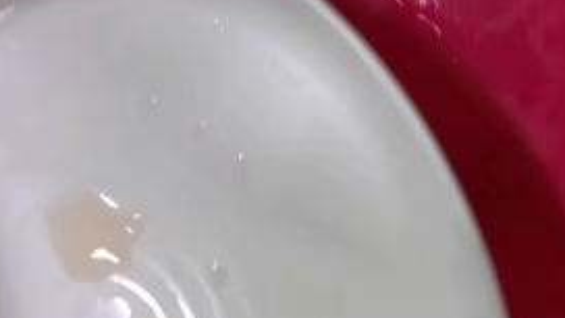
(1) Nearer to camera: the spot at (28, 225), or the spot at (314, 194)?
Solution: The spot at (314, 194)
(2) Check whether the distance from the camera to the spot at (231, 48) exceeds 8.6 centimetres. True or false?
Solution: True
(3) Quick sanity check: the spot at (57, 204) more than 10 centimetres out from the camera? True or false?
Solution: True
